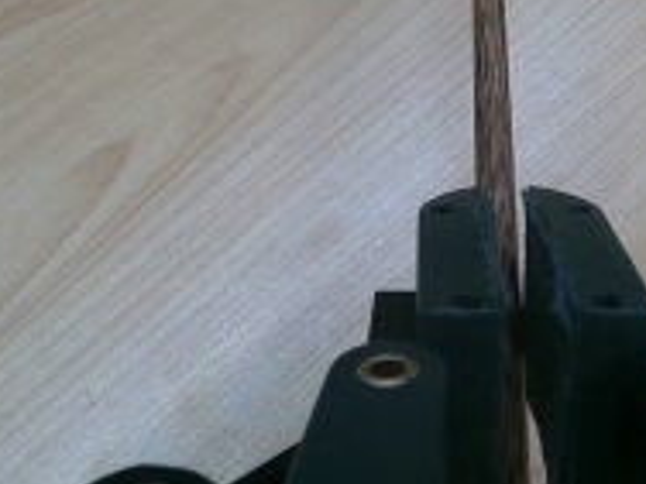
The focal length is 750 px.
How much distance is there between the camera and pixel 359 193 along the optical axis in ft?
0.579

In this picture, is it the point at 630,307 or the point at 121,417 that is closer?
the point at 630,307

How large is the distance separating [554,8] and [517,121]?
38 millimetres

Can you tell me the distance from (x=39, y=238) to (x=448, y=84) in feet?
0.341

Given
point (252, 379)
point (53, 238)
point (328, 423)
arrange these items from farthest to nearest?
point (53, 238)
point (252, 379)
point (328, 423)

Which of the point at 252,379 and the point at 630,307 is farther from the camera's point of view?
the point at 252,379

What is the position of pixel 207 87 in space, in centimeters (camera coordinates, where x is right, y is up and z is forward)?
(-2.8, 3.9, 19.4)

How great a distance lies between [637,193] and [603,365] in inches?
4.08

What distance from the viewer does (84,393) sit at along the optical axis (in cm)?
16.6

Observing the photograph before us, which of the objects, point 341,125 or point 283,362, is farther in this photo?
point 341,125

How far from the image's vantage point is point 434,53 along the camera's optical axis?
0.624 ft

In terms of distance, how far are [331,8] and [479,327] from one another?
14.2 centimetres

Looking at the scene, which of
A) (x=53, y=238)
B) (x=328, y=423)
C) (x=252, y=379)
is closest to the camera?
(x=328, y=423)

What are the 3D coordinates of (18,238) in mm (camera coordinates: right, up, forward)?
(-69, 1, 183)

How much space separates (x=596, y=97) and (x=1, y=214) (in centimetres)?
14.6

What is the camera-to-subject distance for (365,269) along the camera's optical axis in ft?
0.553

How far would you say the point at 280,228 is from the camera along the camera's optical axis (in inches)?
6.92

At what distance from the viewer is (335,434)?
0.065m

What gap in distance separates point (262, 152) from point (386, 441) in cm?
12.8

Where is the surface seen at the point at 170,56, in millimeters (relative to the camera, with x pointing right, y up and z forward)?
(-39, 48, 200)

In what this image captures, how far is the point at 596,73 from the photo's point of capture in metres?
0.182

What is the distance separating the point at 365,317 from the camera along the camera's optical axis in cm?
16.4

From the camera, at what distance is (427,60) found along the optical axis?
190mm
